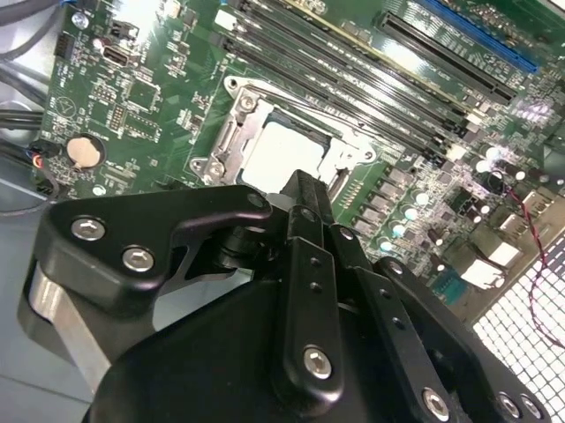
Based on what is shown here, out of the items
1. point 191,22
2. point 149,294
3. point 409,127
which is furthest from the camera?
point 409,127

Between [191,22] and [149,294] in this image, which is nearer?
[149,294]

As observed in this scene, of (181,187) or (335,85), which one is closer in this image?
(335,85)

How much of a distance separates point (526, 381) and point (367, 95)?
0.608 feet

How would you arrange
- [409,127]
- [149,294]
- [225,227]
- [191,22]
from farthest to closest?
[409,127] > [191,22] > [225,227] > [149,294]

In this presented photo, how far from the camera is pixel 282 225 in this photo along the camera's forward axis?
0.12 meters

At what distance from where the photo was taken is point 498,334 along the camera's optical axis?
8.64 inches

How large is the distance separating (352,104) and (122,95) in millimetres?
139

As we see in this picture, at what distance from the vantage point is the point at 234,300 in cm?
7.8

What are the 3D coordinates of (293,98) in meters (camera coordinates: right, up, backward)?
(0.007, 0.067, -0.208)

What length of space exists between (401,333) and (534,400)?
3.6 cm

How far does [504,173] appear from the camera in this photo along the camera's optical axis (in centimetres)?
22.8

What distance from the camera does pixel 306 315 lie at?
73mm

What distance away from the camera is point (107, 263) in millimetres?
65

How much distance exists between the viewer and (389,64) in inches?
7.88

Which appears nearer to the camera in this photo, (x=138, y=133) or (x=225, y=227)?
(x=225, y=227)

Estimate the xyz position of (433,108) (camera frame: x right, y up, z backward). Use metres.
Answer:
(0.092, 0.061, -0.210)

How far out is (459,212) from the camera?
23.4 centimetres

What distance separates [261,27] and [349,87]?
60mm

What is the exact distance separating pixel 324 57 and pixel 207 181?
0.10 meters

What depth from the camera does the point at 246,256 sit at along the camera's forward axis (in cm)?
11.1

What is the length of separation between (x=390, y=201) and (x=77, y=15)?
0.22 m

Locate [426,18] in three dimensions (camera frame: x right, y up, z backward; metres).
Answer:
(0.080, 0.106, -0.191)
